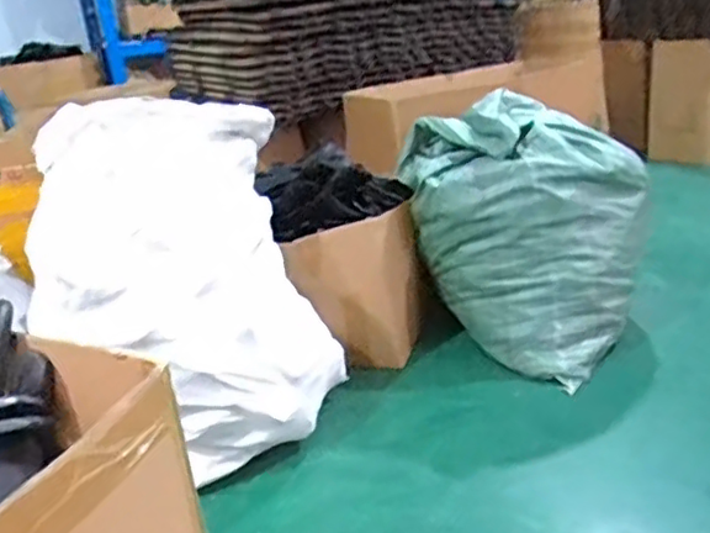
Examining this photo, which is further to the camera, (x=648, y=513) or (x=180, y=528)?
(x=648, y=513)

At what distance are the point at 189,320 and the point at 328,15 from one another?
1.142m

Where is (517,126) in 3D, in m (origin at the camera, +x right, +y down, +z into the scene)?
(0.365, -0.315, 1.662)

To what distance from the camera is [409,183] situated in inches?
66.26

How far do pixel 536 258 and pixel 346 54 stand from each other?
3.121 feet

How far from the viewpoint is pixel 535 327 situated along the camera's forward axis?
64.13 inches

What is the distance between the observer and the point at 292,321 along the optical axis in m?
1.515

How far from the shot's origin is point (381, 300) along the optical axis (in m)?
1.699

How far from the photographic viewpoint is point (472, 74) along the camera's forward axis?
7.705ft

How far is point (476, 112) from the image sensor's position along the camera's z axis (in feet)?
5.655

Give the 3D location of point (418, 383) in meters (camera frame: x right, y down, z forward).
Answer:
(0.145, 0.266, 1.687)

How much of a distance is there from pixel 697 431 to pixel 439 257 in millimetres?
644

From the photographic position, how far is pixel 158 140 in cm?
136.4

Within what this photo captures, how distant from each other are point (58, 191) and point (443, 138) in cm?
82.1

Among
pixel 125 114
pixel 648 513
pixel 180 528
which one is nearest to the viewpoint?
pixel 180 528

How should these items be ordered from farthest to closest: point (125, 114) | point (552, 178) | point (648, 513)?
point (552, 178)
point (125, 114)
point (648, 513)

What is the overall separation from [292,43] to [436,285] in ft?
2.789

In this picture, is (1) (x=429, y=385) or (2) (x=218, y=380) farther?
(1) (x=429, y=385)

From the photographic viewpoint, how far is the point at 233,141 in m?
1.492

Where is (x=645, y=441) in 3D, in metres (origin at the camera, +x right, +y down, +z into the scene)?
(0.543, 0.326, 1.380)

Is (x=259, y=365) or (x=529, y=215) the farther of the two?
(x=529, y=215)

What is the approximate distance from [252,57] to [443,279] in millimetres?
890

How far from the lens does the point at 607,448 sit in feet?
4.495
